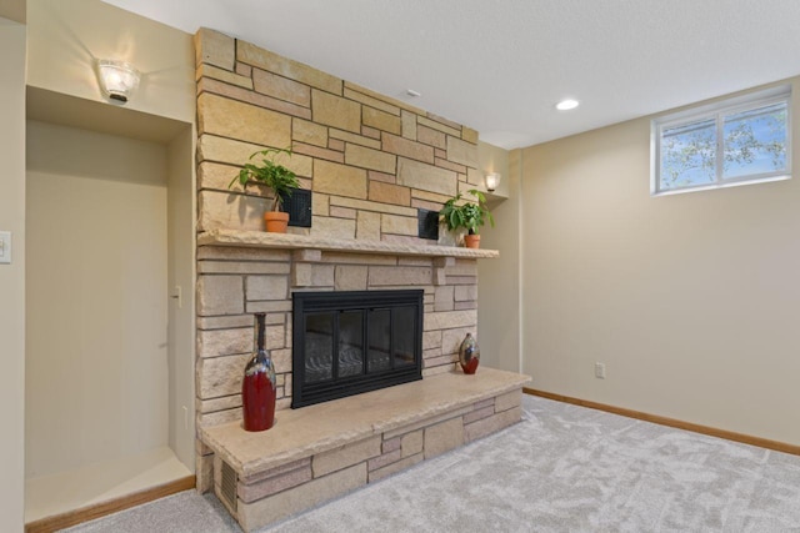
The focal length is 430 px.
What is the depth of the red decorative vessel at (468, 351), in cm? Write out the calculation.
Endpoints: (469, 332), (468, 374)
Actual size ≈ 35.4 cm
Size in the image = √((469 − 468)² + (374 − 332)²) = 42 px
Distance from the camera = focal length × actual size / size in the image = 430 × 35.4 / 42 = 362.4 cm
